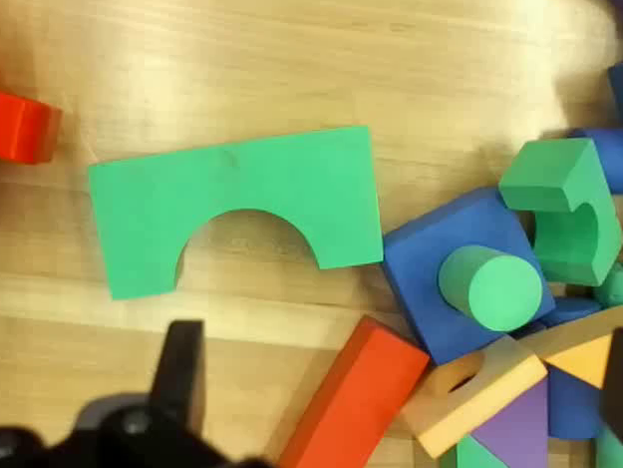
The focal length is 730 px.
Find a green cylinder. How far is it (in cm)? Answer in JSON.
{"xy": [491, 281], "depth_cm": 35.8}
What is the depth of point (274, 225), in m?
0.434
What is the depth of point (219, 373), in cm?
44.6
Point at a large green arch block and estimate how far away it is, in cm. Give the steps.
Location: (292, 177)
Endpoints: (98, 233), (376, 192)
Apparent size = √((376 - 98)² + (233 - 192)²) = 281 px
True size ≈ 15.1 cm
Depth = focal length × true size / apparent size = 730 × 15.1 / 281 = 39.2 cm
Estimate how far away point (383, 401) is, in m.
0.416
